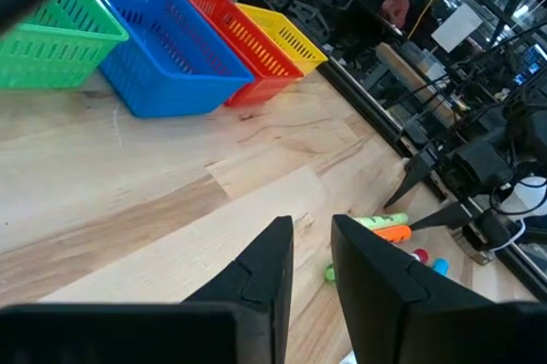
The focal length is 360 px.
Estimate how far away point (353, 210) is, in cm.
41.6
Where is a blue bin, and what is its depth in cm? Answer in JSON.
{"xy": [178, 83], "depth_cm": 26.1}
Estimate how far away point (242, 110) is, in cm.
40.5
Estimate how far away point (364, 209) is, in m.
0.435
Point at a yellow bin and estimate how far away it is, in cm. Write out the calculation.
Pixel: (271, 20)
Edges: (258, 8), (316, 65)
Span in pixels = sqrt((316 - 258)**2 + (65 - 8)**2) = 81 px
True span ~ 12.6 cm
Depth = focal length * true span / span in pixels = 360 * 12.6 / 81 = 56.0 cm
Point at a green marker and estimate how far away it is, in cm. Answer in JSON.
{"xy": [394, 221], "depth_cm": 42.1}
